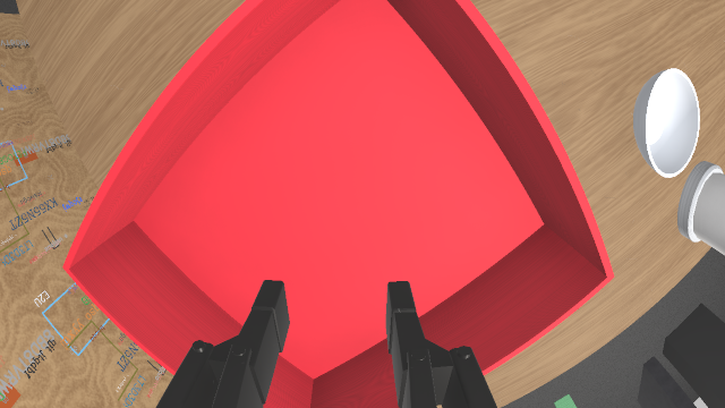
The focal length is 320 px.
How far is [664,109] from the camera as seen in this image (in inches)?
7.27

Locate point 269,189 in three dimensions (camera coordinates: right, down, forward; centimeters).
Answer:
(-6.1, -0.9, 20.4)

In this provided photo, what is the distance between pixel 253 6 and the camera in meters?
0.10

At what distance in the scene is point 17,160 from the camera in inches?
7.12

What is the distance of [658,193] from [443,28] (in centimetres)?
27.1

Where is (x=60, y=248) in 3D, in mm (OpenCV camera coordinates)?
(-283, 42, 205)

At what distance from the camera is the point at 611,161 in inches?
8.07

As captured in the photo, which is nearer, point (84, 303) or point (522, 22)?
point (522, 22)

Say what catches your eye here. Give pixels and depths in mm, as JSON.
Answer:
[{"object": "bowl", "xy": [667, 121], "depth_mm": 187}, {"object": "bin", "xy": [342, 197], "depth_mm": 207}]

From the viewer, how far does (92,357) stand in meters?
0.18

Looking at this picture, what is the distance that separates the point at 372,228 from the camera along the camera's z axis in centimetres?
21.5

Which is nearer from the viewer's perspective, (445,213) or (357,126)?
(357,126)

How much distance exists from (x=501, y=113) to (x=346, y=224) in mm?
120

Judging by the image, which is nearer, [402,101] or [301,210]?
[402,101]

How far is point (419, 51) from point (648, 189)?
9.71 inches

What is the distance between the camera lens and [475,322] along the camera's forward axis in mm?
198

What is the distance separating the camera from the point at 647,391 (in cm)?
123.6

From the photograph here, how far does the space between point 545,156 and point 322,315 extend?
19.3cm
